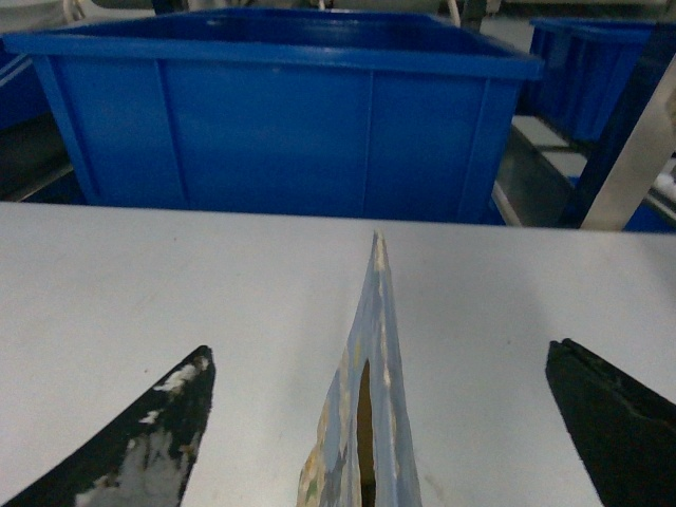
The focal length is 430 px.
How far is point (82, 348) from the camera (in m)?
0.276
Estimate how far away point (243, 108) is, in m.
0.386
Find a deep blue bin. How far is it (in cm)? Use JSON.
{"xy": [370, 115], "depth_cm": 38.0}
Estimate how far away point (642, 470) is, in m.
0.074
